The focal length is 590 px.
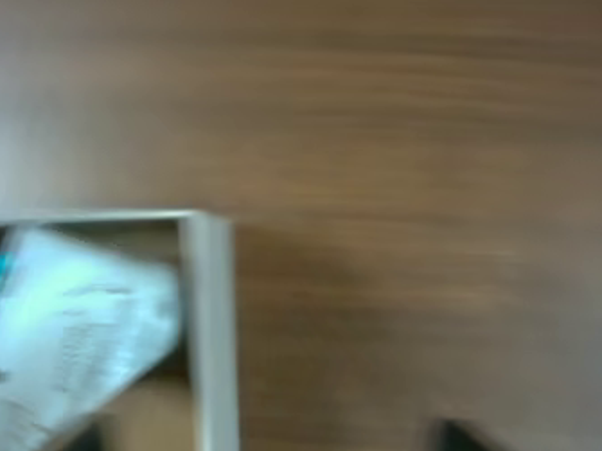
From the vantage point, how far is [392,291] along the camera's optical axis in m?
0.35

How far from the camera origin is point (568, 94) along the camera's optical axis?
35.1 centimetres

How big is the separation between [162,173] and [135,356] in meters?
0.15

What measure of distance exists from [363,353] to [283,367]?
0.161 feet

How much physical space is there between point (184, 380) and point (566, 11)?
32.0 cm

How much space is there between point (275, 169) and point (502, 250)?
0.470 feet

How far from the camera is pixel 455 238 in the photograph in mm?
350

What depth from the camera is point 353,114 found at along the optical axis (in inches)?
13.91

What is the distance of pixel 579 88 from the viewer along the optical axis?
1.153 feet

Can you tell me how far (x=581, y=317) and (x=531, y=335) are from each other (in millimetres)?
31

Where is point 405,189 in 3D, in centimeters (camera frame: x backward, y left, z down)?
(-35.1, -6.2, -2.1)

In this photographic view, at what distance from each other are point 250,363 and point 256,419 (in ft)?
0.11

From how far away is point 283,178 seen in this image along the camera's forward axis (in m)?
0.35

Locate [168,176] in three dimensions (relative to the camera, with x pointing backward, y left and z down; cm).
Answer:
(-35.4, 8.1, -3.0)

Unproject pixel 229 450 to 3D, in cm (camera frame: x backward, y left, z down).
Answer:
(-31.7, 3.9, 12.3)

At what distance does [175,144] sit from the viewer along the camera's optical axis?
1.164ft

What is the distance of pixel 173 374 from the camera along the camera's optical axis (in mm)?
349

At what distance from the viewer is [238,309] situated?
35.0 centimetres
